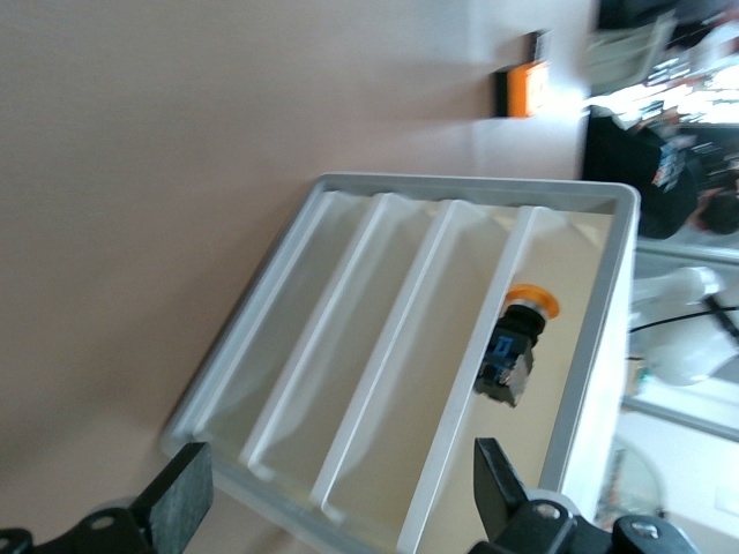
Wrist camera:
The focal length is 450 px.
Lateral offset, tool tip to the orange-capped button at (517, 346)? Right: 10.4 cm
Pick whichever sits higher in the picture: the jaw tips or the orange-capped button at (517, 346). The orange-capped button at (517, 346)
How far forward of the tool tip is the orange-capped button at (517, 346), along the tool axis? Roughly 12.7 cm
